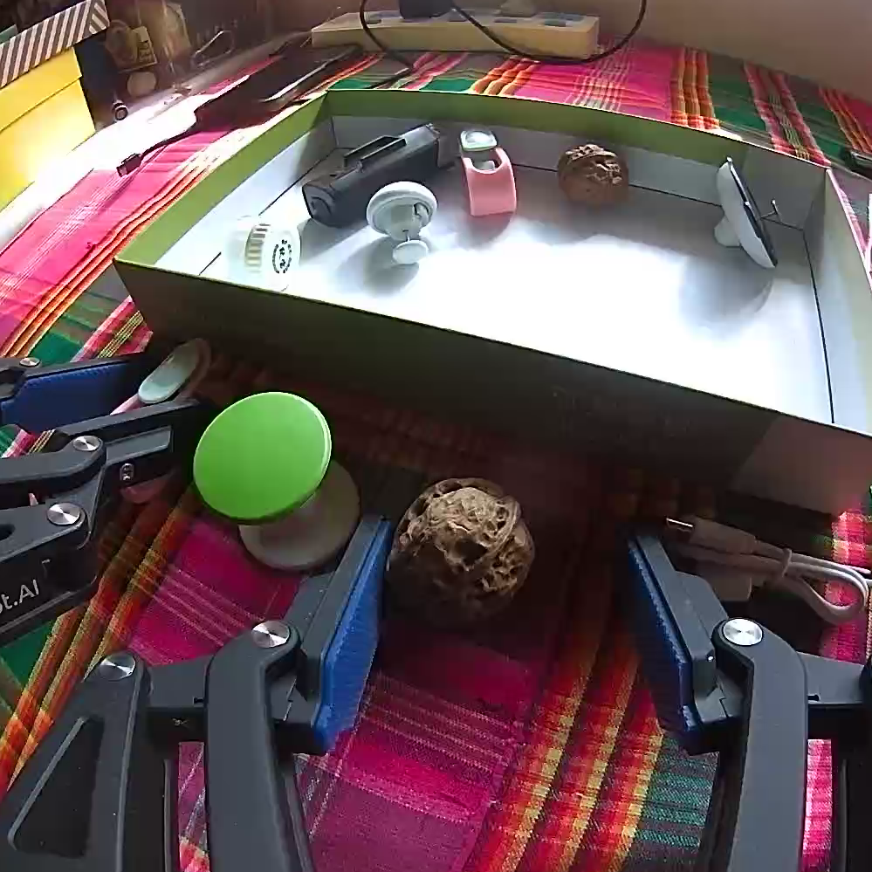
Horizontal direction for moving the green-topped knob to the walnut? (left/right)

right

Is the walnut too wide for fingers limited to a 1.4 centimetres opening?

yep

